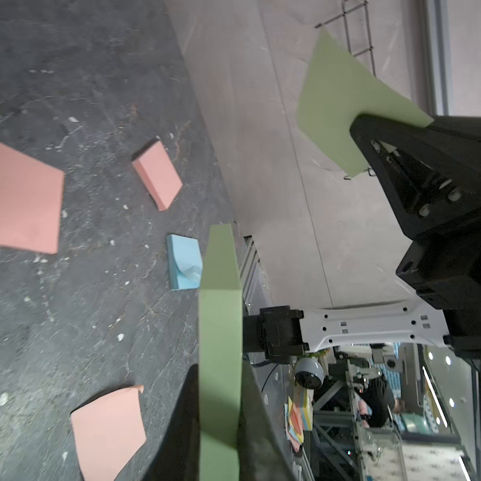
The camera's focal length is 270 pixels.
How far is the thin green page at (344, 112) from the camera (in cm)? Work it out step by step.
True span ≈ 5.3 cm
Opposite edges: (317, 146), (374, 77)
Span in the image = √((374 − 317)² + (146 − 77)²) = 89 px
Depth = focal length × true span ÷ span in the image = 270 × 5.3 ÷ 89 = 16.1 cm
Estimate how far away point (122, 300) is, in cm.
30.1
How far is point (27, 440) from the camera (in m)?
0.195
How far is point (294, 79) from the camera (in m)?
0.609
